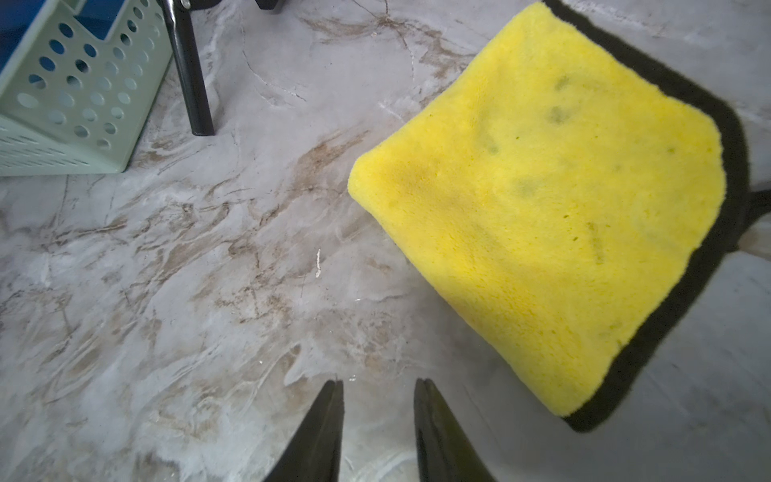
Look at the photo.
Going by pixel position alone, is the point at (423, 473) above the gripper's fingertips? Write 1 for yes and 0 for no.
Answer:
0
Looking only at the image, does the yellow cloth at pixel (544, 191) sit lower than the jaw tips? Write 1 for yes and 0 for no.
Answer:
0
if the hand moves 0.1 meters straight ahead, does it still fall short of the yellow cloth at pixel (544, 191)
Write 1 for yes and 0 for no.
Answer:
0
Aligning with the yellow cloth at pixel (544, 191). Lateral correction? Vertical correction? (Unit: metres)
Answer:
right: 0.083 and up: 0.046
